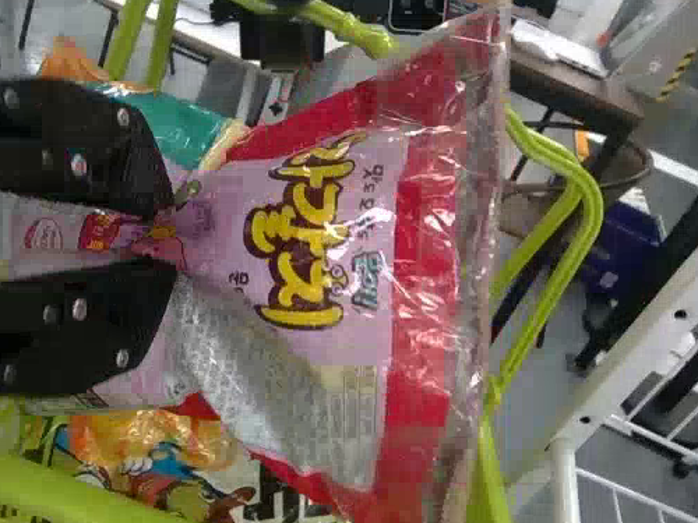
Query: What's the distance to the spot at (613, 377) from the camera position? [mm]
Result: Roughly 261 mm.
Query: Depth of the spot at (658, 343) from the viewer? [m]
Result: The depth is 0.245 m.
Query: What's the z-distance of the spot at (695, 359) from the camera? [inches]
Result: 68.1 in or so.
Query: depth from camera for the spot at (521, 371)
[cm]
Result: Roughly 182.7 cm from the viewpoint.
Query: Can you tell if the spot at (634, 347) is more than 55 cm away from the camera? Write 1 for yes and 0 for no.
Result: 0
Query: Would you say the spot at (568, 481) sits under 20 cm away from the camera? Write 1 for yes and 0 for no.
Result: 0
